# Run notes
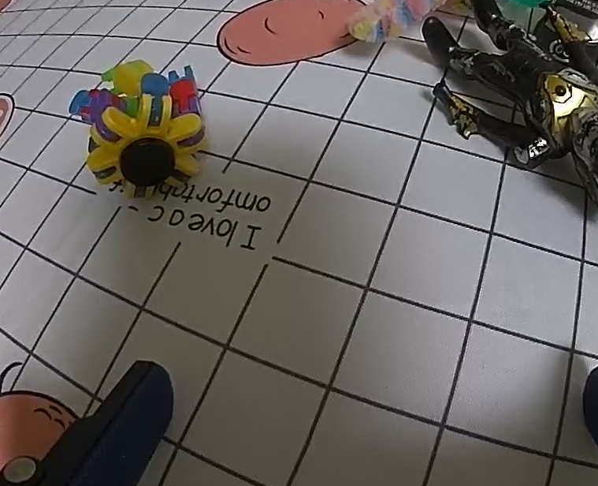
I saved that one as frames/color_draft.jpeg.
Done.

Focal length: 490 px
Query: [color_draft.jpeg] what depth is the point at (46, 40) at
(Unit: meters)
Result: Approximately 0.237 m
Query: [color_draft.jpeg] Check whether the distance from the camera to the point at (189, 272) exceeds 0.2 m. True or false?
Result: False
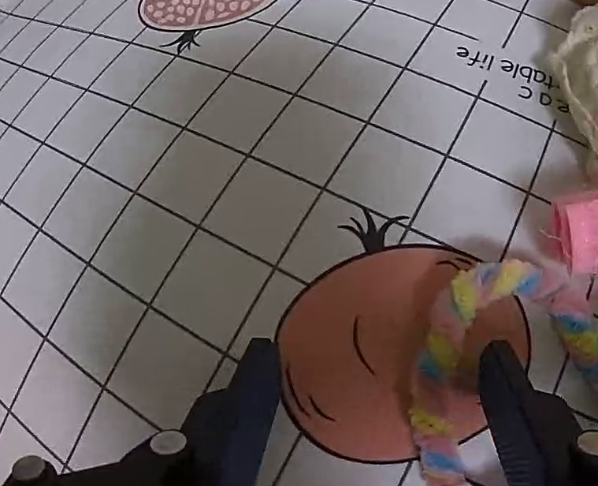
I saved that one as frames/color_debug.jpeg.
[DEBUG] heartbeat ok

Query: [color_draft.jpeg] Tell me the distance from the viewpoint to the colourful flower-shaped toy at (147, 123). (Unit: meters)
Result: Approximately 0.130 m
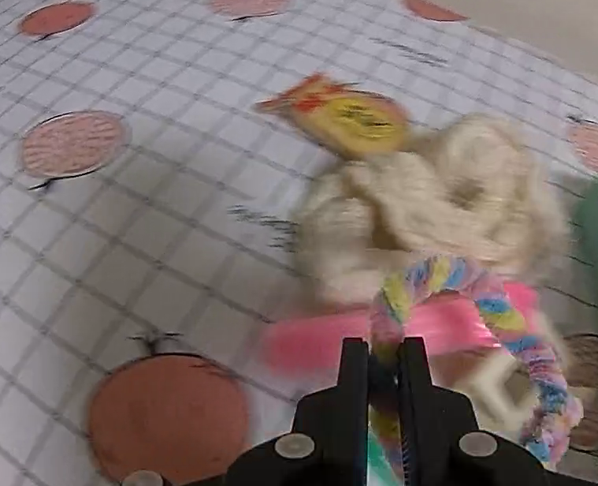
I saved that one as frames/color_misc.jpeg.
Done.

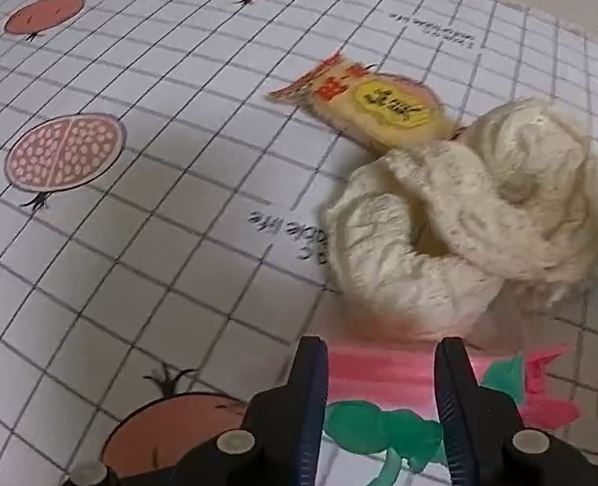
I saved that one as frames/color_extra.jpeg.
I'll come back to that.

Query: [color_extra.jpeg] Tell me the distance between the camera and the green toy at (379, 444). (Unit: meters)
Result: Approximately 0.116 m
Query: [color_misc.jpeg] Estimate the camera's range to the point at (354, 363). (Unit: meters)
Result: Approximately 0.111 m
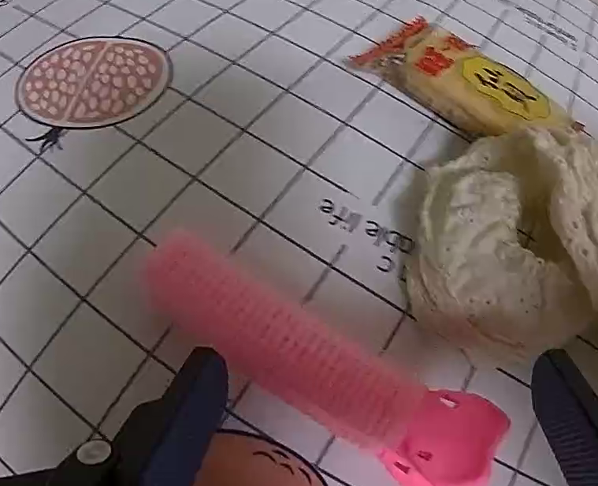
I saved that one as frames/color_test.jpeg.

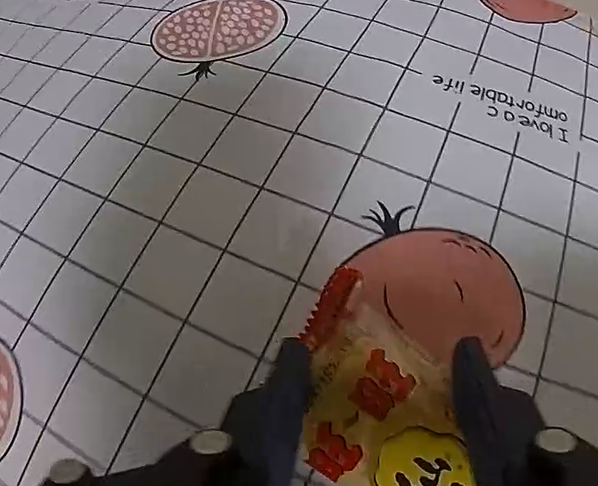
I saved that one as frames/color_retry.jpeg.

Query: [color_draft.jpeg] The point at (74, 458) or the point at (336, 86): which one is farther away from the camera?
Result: The point at (336, 86)
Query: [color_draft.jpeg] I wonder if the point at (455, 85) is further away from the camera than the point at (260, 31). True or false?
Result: False
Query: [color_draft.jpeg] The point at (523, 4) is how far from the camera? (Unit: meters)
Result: Approximately 0.158 m
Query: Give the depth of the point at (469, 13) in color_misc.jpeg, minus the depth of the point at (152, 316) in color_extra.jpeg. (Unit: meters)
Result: 0.254 m
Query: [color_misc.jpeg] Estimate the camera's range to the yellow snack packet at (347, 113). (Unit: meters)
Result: Approximately 0.266 m
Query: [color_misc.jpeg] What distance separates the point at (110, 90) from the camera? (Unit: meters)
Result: Approximately 0.301 m
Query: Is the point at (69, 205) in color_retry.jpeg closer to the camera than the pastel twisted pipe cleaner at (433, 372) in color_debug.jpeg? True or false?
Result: False
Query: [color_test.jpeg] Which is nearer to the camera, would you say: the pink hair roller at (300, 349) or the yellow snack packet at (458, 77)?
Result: The pink hair roller
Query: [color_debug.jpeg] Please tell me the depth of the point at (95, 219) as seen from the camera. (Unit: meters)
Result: Approximately 0.157 m
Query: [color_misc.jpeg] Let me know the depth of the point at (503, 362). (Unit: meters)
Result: Approximately 0.176 m
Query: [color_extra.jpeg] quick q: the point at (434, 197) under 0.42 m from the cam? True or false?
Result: True
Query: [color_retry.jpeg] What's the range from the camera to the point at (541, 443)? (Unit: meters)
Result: Approximately 0.070 m
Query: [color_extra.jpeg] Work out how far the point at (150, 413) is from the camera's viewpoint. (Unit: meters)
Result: Approximately 0.167 m
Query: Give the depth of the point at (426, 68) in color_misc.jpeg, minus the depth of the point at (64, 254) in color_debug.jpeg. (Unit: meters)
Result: 0.197 m
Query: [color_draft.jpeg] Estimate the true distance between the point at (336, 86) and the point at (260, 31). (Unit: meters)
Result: Approximately 0.056 m
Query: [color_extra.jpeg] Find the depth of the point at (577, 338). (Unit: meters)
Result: Approximately 0.187 m
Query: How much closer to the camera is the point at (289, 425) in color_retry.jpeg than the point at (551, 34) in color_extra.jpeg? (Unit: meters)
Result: 0.251 m
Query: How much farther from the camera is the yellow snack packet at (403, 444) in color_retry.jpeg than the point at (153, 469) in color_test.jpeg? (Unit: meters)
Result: 0.027 m
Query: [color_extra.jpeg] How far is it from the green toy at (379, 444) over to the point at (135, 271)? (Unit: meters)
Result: Approximately 0.130 m
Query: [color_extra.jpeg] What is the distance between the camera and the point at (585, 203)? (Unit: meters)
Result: Approximately 0.170 m
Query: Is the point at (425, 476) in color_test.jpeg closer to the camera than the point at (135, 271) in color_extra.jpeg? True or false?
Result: True
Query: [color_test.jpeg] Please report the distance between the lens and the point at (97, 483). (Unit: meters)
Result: Approximately 0.069 m
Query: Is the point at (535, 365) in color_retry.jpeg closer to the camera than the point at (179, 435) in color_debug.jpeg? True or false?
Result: False
